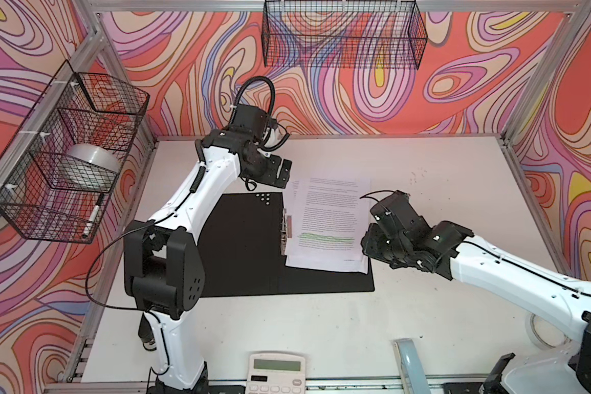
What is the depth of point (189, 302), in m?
0.527
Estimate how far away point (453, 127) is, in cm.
127.5
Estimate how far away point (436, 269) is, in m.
0.598
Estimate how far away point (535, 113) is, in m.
1.153
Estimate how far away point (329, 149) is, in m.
1.267
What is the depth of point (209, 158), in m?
0.613
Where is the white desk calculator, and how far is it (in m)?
(276, 381), 0.755 m
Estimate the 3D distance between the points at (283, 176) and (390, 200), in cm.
27.6
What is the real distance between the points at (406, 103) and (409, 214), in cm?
63.9
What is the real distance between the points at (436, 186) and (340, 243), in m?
0.356
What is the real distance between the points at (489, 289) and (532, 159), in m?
0.792
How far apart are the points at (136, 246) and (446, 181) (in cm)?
89.6
